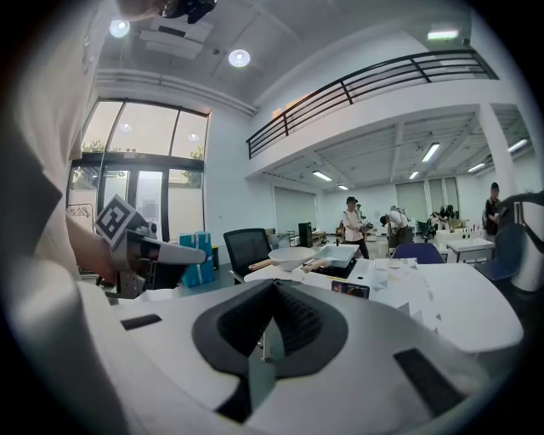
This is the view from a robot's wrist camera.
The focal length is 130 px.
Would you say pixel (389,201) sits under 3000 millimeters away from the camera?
no
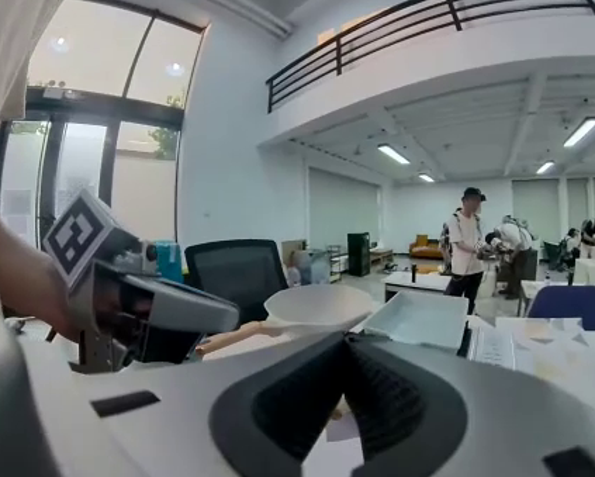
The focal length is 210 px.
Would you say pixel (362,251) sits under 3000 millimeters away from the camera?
no
